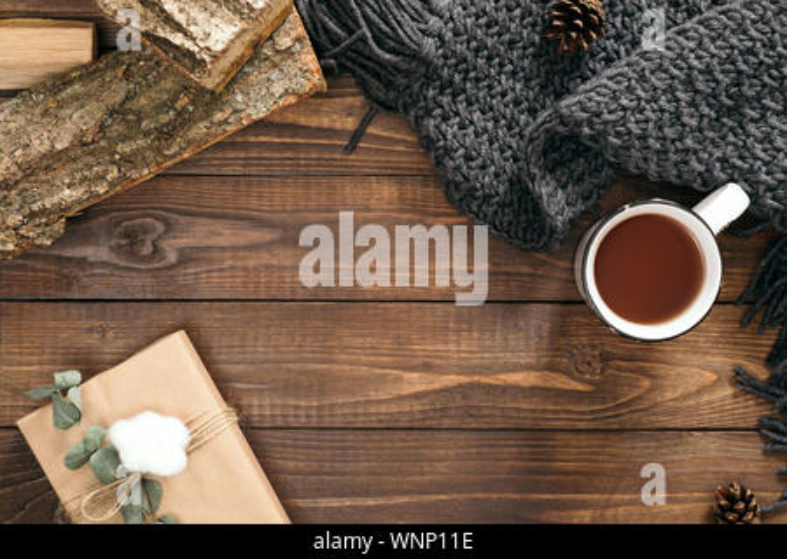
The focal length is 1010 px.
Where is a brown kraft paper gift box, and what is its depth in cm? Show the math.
Pixel: (168, 395)
Edge pixels: (46, 406), (287, 517)
Size in pixels = sqrt((287 - 46)^2 + (517 - 406)^2) = 265 px
True size ≈ 16.1 cm
Distance from the camera = focal length * true size / size in pixels = 1010 * 16.1 / 265 = 61.4 cm
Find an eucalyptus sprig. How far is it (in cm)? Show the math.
Pixel: (98, 455)
Edge pixels: (48, 385), (154, 523)
Size in pixels = sqrt((154 - 48)^2 + (523 - 385)^2) = 174 px
True size ≈ 10.4 cm
Distance from the camera = focal length * true size / size in pixels = 1010 * 10.4 / 174 = 60.4 cm
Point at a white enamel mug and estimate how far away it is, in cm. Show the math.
Pixel: (703, 240)
Edge pixels: (593, 311), (747, 196)
Size in pixels = sqrt((747 - 593)^2 + (311 - 196)^2) = 192 px
True size ≈ 11.2 cm
Distance from the camera = focal length * true size / size in pixels = 1010 * 11.2 / 192 = 58.9 cm
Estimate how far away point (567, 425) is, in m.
0.64
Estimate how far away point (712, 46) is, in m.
0.59
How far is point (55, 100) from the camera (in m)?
0.60
